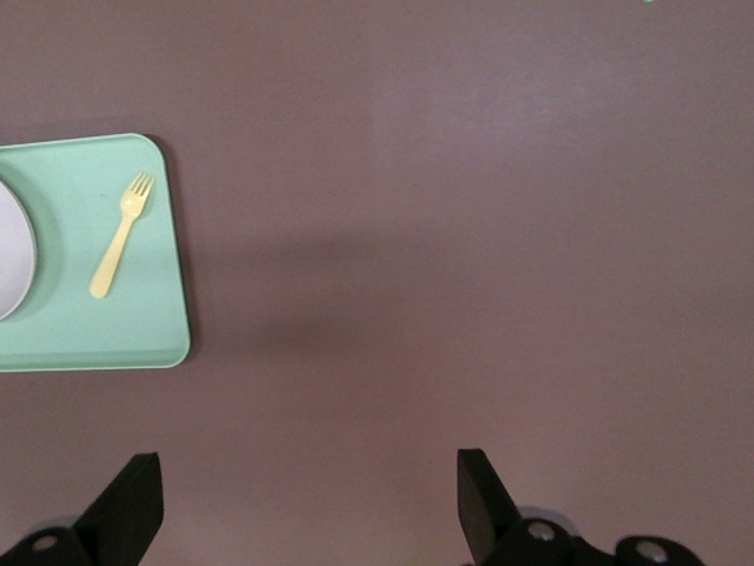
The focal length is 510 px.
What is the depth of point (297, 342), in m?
0.568
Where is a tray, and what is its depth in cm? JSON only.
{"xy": [68, 182], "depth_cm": 55.6}
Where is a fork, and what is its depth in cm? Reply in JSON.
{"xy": [137, 193], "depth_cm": 54.6}
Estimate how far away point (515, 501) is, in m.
0.579
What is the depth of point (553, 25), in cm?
45.9
